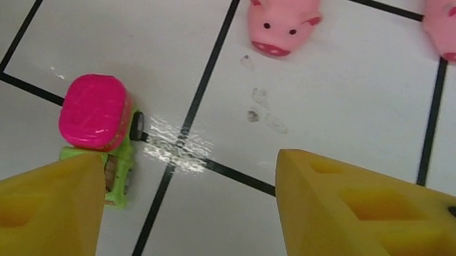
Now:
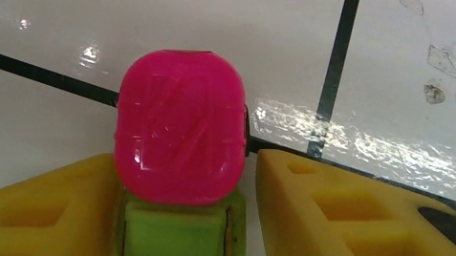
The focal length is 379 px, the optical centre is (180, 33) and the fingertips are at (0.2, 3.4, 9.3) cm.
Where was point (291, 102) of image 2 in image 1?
[170, 116]
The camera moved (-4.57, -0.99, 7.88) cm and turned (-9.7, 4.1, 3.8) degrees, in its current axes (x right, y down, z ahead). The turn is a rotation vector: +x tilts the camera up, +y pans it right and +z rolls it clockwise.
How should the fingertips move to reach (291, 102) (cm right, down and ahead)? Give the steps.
In image 1: (170, 116)
Lens distortion: small
Without the rotation = (170, 116) rotated by (9.7, -4.1, -3.8) degrees = (147, 52)
Shift in x = 147 - 291 = -144 px
Pixels from centre = 147 - 180 = -33 px
Depth = (focal length · move right - pixels from centre · move ahead) / shift = (379 · (-4.57) - (-33) · 7.88) / (-144) = (-1732.03 - (-260.04)) / (-144) = -1471.99 / (-144) = 10.2 cm
Right of the camera = (x - centre x) · depth / focal length = (291 - 180) · 10.2 / 379 = 3.0 cm
Down from the camera = (y - centre y) · depth / focal length = (102 - 33) · 10.2 / 379 = 1.9 cm
Offset = (right, down, depth) - fingertips = (3.0, 1.9, 10.2) - (0.2, 3.4, 9.3) = (2.8, -1.5, 0.9) cm
Between the fingers? no
